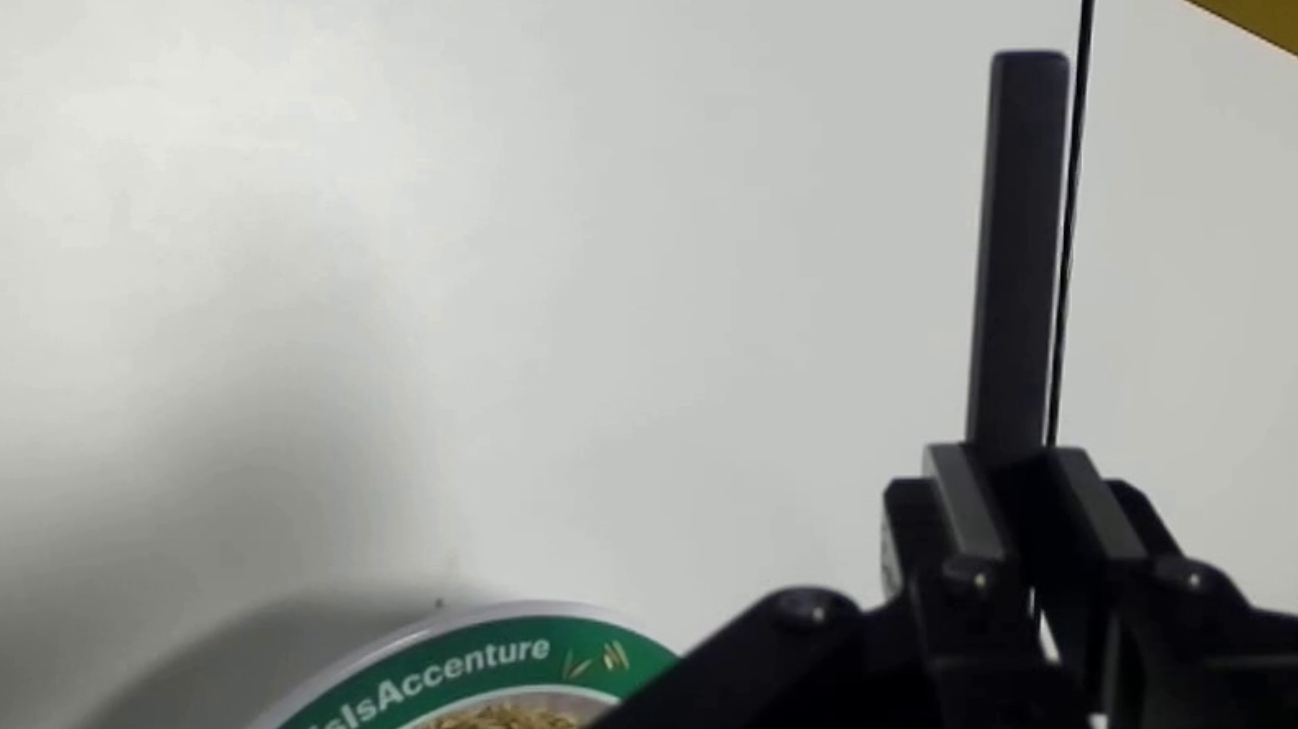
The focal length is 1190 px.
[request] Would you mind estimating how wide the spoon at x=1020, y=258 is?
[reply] 1.1 cm.
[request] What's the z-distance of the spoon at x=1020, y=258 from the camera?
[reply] 16.2 cm.
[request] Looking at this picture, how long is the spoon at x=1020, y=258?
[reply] 5.5 cm.
